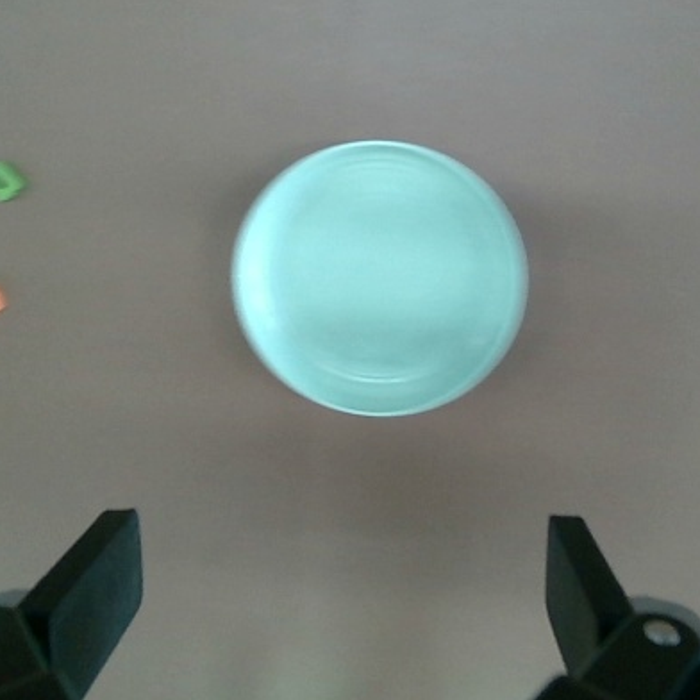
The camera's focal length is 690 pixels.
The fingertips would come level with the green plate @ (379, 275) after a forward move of 341 millimeters.
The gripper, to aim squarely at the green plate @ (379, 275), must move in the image up.
